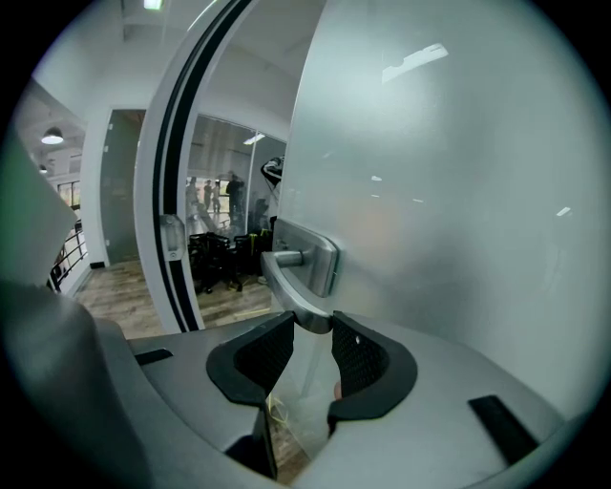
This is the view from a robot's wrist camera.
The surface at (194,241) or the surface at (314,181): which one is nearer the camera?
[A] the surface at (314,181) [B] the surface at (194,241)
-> A
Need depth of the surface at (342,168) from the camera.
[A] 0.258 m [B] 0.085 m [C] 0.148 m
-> C
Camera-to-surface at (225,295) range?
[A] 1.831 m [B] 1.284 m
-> B
